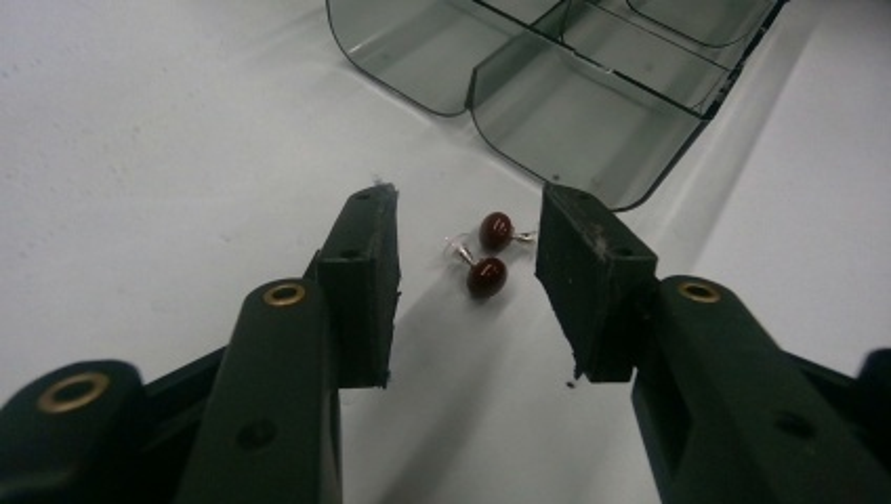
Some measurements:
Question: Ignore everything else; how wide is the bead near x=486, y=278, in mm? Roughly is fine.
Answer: approximately 11 millimetres

